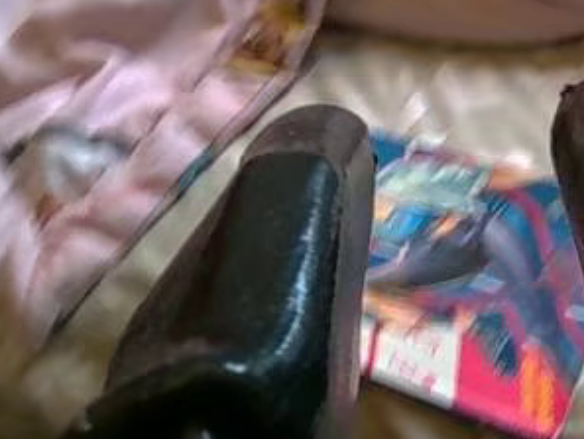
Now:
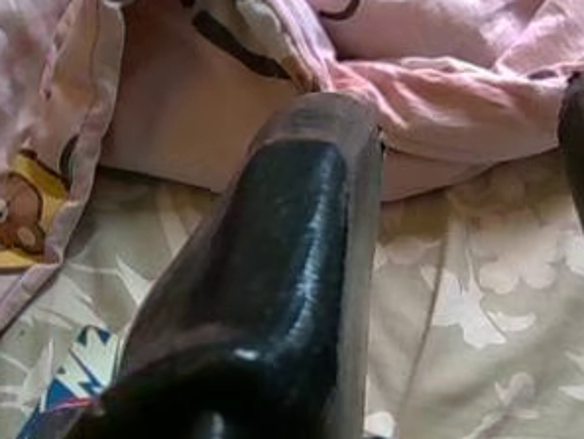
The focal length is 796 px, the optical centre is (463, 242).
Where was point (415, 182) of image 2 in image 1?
[562, 26]
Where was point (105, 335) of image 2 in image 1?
hidden
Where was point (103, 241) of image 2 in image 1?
[322, 68]
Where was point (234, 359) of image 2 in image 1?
on the gripper
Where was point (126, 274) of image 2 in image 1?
[341, 89]
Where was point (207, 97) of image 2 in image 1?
out of view
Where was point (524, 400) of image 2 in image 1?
out of view
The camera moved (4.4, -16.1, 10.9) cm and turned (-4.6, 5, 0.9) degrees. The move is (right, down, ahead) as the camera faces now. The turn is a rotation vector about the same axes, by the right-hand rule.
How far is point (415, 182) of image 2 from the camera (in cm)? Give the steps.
Match in image 1: (562, 26)
Lens distortion: small
With the camera's turn undone = (562, 26) rotated by (4.6, -5, -0.9) degrees = (490, -44)
Shift in y = -44 - 182 = -226 px
Pixels from centre = -44 - 242 = -286 px
Depth = (focal length * move down - pixels from centre * move ahead) / shift = (796 * (-16.1) - (-286) * 10.9) / (-226) = (-12815.6 - (-3117.4)) / (-226) = -9698.2 / (-226) = 42.9 cm
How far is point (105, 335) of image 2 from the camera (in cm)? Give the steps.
Match in image 1: hidden, so can't triangulate
Depth ~ 38.0 cm
